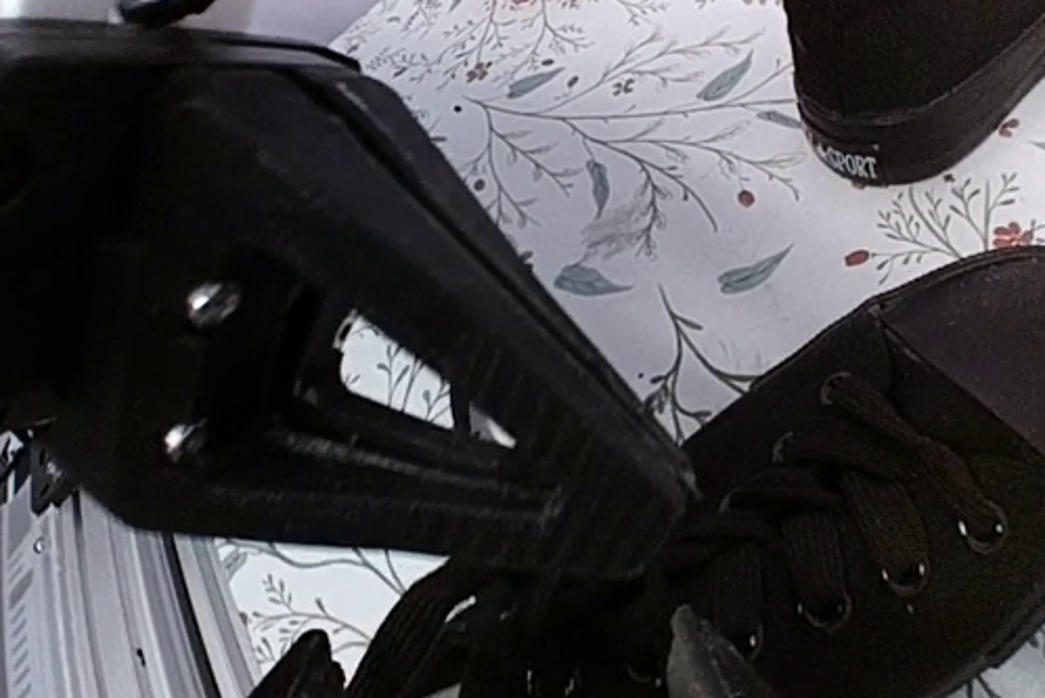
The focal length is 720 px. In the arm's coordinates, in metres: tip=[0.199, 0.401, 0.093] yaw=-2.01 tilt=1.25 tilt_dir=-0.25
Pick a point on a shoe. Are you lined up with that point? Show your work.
Shoe: pixel (928, 19)
Going straight down, the gripper lands at: (580, 688)
Error right in the image: about 0.127 m
Error up in the image: about 0.153 m
Image right, in the arm's axes = (cos(yaw), sin(yaw)) = (cos(-2.01), sin(-2.01)) = (-0.425, -0.905)
Image up, in the arm's axes = (-sin(yaw), cos(yaw)) = (0.905, -0.425)
Move = error right * image right + error up * image up = 0.127 * (-0.425, -0.905) + 0.153 * (0.905, -0.425) = (0.084, -0.180) m
New position = tip + move = (0.199, 0.401) + (0.084, -0.180) = (0.283, 0.221) m
Distance to move = sqrt(0.084^2 + (-0.180)^2) = 0.199 m
Lined up (within 0.02 m)? 0.199 >= 0.02, so no
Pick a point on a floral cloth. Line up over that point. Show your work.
Floral cloth: pixel (608, 99)
Going straight down, the gripper lands at: (580, 688)
Error right in the image: about 0.013 m
Error up in the image: about 0.252 m
Image right, in the arm's axes = (cos(yaw), sin(yaw)) = (cos(-2.01), sin(-2.01)) = (-0.425, -0.905)
Image up, in the arm's axes = (-sin(yaw), cos(yaw)) = (0.905, -0.425)
Move = error right * image right + error up * image up = 0.013 * (-0.425, -0.905) + 0.252 * (0.905, -0.425) = (0.223, -0.119) m
New position = tip + move = (0.199, 0.401) + (0.223, -0.119) = (0.422, 0.282) m
Distance to move = sqrt(0.223^2 + (-0.119)^2) = 0.253 m
Lined up to begin with (within 0.02 m)? 0.253 >= 0.02, so no
